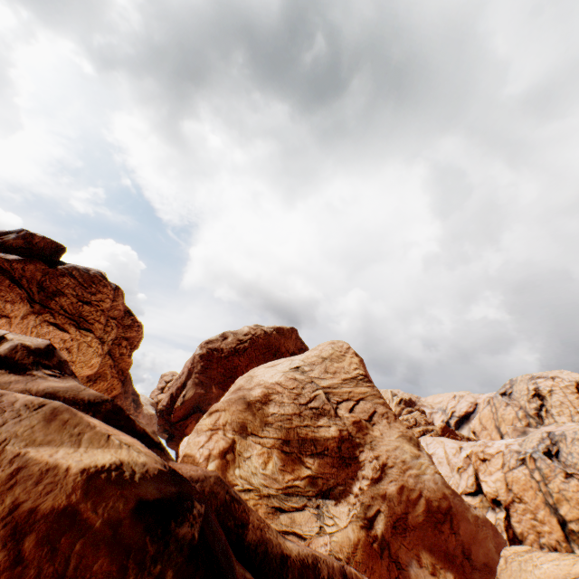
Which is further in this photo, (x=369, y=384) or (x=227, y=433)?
(x=369, y=384)

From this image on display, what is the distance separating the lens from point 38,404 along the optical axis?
9.96 ft

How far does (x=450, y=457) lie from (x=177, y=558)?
68.7 m

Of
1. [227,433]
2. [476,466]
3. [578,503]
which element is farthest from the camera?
[476,466]

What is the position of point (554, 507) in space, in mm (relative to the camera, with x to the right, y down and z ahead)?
(29850, 24543, 32656)

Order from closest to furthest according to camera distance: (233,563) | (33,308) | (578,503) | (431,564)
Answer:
(233,563), (431,564), (33,308), (578,503)

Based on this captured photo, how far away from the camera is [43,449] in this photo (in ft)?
8.54

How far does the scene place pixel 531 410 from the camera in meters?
71.2

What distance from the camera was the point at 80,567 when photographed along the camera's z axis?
80.0 inches

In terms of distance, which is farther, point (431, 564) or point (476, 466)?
point (476, 466)

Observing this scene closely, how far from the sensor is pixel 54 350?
281 inches

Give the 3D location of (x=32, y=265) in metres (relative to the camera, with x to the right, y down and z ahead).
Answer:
(-21.27, -1.98, 23.92)

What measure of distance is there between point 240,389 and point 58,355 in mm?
27160

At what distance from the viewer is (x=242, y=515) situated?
5.84 metres

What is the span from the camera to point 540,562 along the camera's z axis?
1328 centimetres

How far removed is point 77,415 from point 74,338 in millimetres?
25992

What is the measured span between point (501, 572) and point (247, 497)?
54.0 ft

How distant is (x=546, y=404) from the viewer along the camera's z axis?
70.2 m

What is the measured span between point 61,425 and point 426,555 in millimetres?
27760

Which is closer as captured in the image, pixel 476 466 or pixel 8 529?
pixel 8 529

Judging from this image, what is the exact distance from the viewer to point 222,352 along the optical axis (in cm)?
5159

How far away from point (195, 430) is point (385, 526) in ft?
60.3

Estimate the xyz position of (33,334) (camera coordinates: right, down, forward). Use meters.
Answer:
(-19.35, 3.39, 21.92)
